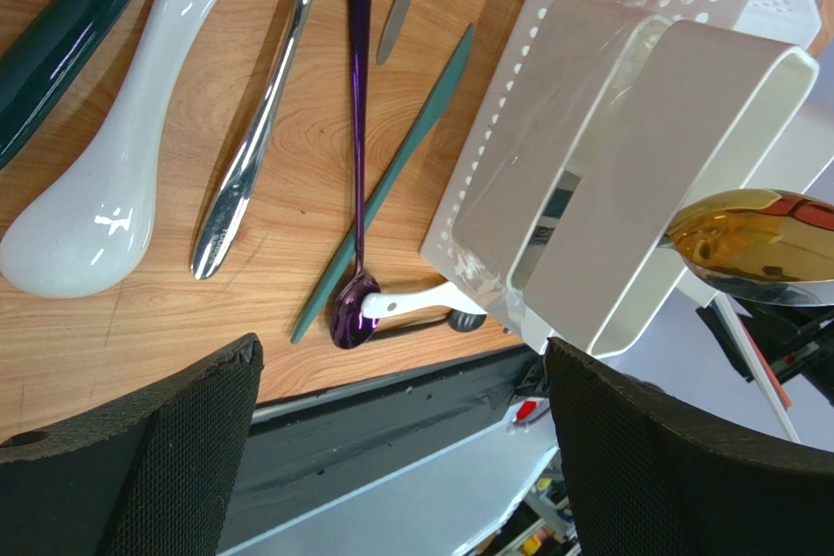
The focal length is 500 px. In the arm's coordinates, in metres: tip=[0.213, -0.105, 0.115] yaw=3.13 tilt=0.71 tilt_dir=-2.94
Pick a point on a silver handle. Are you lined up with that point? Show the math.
Silver handle: pixel (245, 162)
Going straight down, the gripper lands at: (241, 195)
Error right in the picture ≈ 0.005 m
Error up in the picture ≈ 0.014 m
Picture right, in the arm's axes = (cos(yaw), sin(yaw)) = (cos(3.13), sin(3.13)) = (-1.000, 0.012)
Picture up, in the arm's axes = (-sin(yaw), cos(yaw)) = (-0.012, -1.000)
Move = error right × picture right + error up × picture up = 0.005 × (-1.000, 0.012) + 0.014 × (-0.012, -1.000) = (-0.005, -0.014) m
Target = tip + move = (0.213, -0.105) + (-0.005, -0.014) = (0.208, -0.119) m
Distance to move = √((-0.005)² + (-0.014)²) = 0.015 m
Lined up (within 0.02 m)? 0.015 < 0.02, so yes
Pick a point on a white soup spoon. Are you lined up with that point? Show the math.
White soup spoon: pixel (94, 208)
Going straight down, the gripper lands at: (241, 195)
Error right in the picture ≈ -0.053 m
Error up in the picture ≈ 0.022 m, ignoring height (the point only appears below the landing spot because of the viewpoint)
Picture right, in the arm's axes = (cos(yaw), sin(yaw)) = (cos(3.13), sin(3.13)) = (-1.000, 0.012)
Picture up, in the arm's axes = (-sin(yaw), cos(yaw)) = (-0.012, -1.000)
Move = error right × picture right + error up × picture up = -0.053 × (-1.000, 0.012) + 0.022 × (-0.012, -1.000) = (0.053, -0.023) m
Target = tip + move = (0.213, -0.105) + (0.053, -0.023) = (0.266, -0.128) m
Distance to move = √(0.053² + (-0.023)²) = 0.058 m
Lined up (within 0.02 m)? 0.058 ≥ 0.02, so no
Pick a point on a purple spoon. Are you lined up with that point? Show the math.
Purple spoon: pixel (357, 174)
Going straight down, the gripper lands at: (241, 195)
Error right in the picture ≈ 0.059 m
Error up in the picture ≈ -0.011 m, ignoring height (the point only appears above the landing spot because of the viewpoint)
Picture right, in the arm's axes = (cos(yaw), sin(yaw)) = (cos(3.13), sin(3.13)) = (-1.000, 0.012)
Picture up, in the arm's axes = (-sin(yaw), cos(yaw)) = (-0.012, -1.000)
Move = error right × picture right + error up × picture up = 0.059 × (-1.000, 0.012) + (-0.011) × (-0.012, -1.000) = (-0.059, 0.012) m
Target = tip + move = (0.213, -0.105) + (-0.059, 0.012) = (0.154, -0.093) m
Distance to move = √((-0.059)² + 0.012²) = 0.060 m
Lined up (within 0.02 m)? 0.060 ≥ 0.02, so no
